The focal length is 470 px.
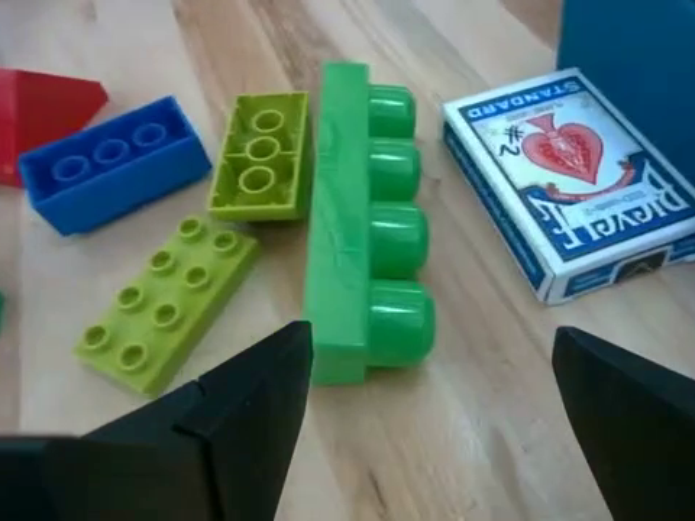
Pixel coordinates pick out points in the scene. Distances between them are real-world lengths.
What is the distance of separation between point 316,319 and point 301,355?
0.036 meters

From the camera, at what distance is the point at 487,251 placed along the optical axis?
17.5cm

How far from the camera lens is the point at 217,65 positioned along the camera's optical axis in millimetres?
258

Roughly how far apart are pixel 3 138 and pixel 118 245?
0.233 feet

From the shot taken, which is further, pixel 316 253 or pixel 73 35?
pixel 73 35

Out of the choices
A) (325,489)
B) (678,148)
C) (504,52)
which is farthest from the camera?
(504,52)

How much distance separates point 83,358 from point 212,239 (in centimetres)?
5.7

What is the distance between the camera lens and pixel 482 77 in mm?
231

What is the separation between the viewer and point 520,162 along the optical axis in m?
0.173

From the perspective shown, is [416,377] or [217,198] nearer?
[416,377]

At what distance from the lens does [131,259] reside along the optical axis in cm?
19.3

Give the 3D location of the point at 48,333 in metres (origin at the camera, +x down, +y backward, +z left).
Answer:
(0.026, -0.179, 0.107)

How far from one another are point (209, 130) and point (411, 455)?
0.564 ft

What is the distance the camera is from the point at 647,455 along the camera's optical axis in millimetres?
70

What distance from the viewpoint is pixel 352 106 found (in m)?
0.181

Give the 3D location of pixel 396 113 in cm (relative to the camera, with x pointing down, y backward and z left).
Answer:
(-5.7, -18.4, -1.9)

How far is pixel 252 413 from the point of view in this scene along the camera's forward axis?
75 millimetres
